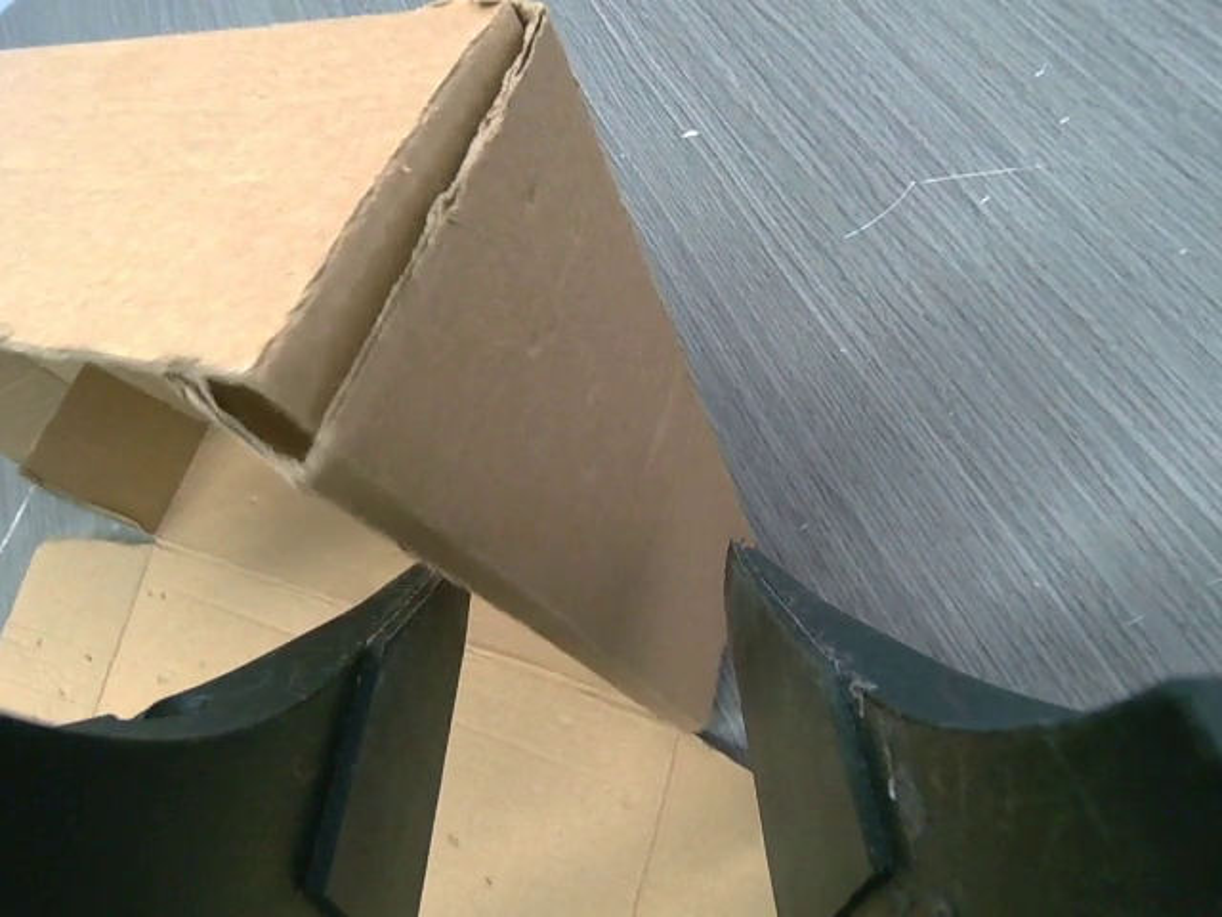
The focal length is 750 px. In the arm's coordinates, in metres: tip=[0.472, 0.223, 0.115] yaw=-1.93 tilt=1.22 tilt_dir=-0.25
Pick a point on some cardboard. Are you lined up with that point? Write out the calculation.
Cardboard: pixel (337, 237)
Going straight down, the gripper lands at: (589, 557)
Gap right in the image ≈ 0.004 m
Gap up in the image ≈ 0.012 m
Image right, in the arm's axes = (cos(yaw), sin(yaw)) = (cos(-1.93), sin(-1.93)) = (-0.352, -0.936)
Image up, in the arm's axes = (-sin(yaw), cos(yaw)) = (0.936, -0.352)
Move = gap right × image right + gap up × image up = 0.004 × (-0.352, -0.936) + 0.012 × (0.936, -0.352) = (0.010, -0.008) m
Target = tip + move = (0.472, 0.223) + (0.010, -0.008) = (0.482, 0.215) m
Length of the move = √(0.010² + (-0.008)²) = 0.013 m
Lined up (within 0.02 m)? 0.013 < 0.02, so yes
